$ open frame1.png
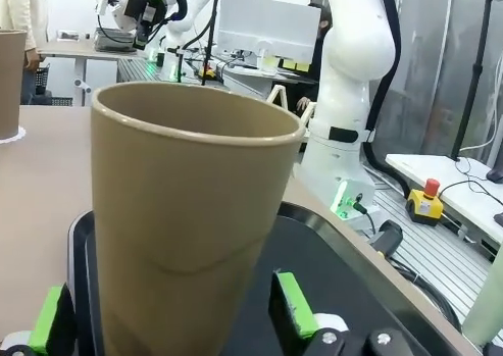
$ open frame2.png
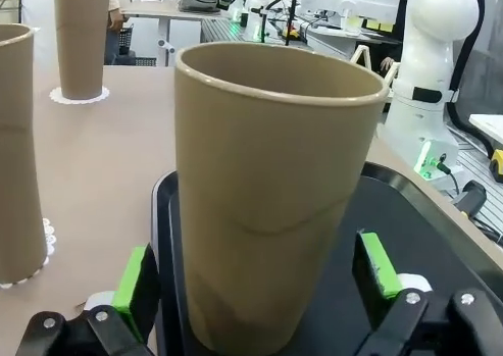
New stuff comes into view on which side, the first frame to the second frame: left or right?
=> left
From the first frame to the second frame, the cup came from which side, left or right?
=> left
